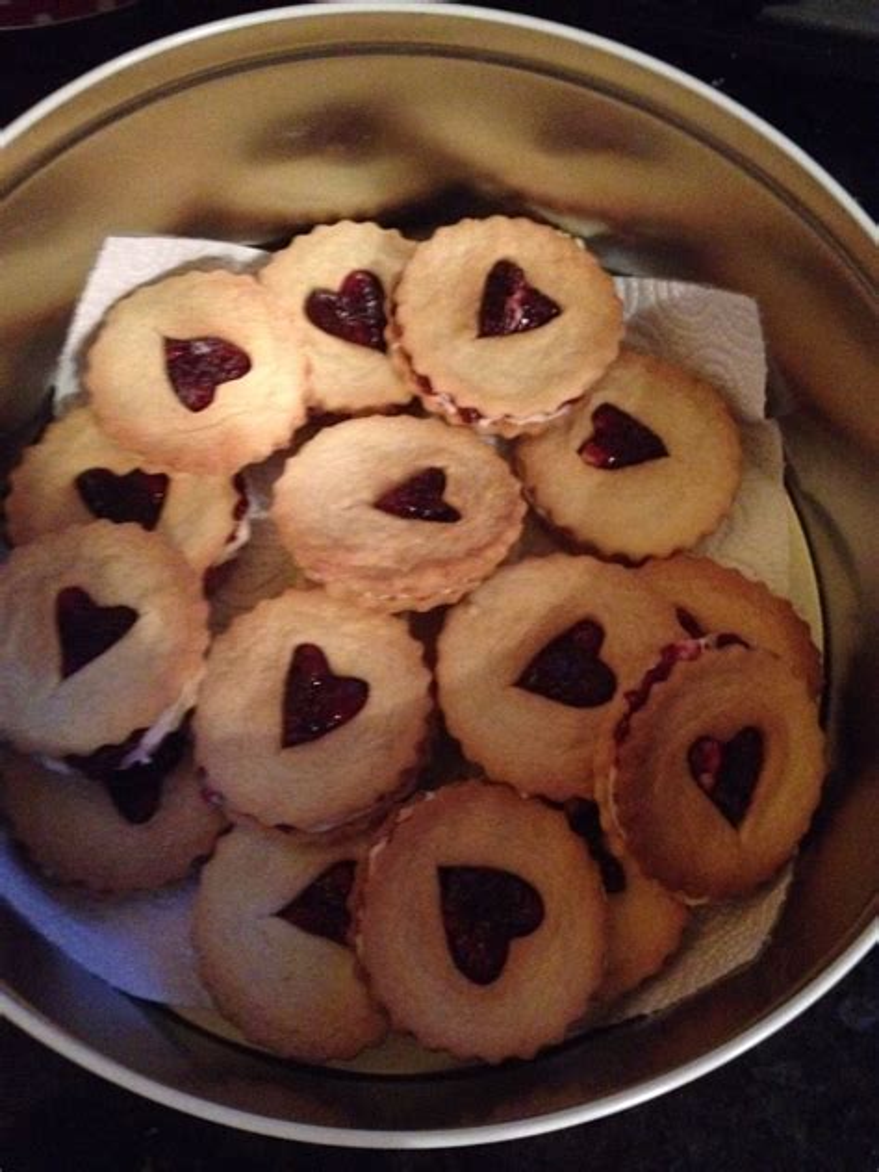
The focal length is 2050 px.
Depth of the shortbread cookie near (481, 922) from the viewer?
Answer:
47.5 cm.
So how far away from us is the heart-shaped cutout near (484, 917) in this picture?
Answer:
47.5 cm.
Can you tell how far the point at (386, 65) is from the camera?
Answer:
50.3 cm.
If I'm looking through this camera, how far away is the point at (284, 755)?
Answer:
49.3 cm.
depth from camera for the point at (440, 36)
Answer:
49.4 cm.
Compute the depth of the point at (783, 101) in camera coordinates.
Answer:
55.6 cm.
